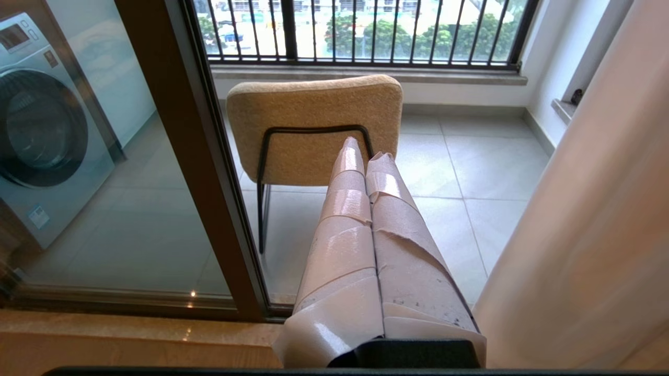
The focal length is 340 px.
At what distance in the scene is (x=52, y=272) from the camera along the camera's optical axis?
1.21 meters

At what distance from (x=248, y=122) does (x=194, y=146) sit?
1.262 ft

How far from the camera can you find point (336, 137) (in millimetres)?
1147

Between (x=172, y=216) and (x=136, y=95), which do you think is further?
(x=172, y=216)

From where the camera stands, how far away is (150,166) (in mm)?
814

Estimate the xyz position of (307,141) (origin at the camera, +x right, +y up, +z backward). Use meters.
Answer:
(-0.092, 0.181, -1.157)

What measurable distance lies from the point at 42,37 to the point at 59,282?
1059 mm

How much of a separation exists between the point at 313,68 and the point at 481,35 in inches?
43.11

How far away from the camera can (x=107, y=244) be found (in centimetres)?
103.7

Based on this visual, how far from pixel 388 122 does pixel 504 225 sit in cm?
94.9

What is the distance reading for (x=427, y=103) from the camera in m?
2.35

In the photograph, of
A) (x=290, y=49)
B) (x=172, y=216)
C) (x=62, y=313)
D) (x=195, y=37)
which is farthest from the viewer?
(x=290, y=49)

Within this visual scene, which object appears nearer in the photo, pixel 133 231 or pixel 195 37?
pixel 195 37

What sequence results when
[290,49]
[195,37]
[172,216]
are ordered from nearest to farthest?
1. [195,37]
2. [172,216]
3. [290,49]

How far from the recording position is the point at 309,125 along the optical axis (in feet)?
3.62

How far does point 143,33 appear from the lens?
1.885 feet

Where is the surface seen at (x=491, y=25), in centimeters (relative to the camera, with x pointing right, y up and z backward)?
(96.0, 103.8, -205.0)

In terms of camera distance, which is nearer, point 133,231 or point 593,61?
point 133,231

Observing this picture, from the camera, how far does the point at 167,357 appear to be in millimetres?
1246

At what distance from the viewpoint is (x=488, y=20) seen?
203.0cm

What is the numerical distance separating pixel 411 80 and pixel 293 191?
3.606 feet

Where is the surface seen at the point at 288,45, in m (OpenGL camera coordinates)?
(-0.315, 1.019, -2.292)

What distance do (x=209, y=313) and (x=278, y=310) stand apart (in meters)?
0.26
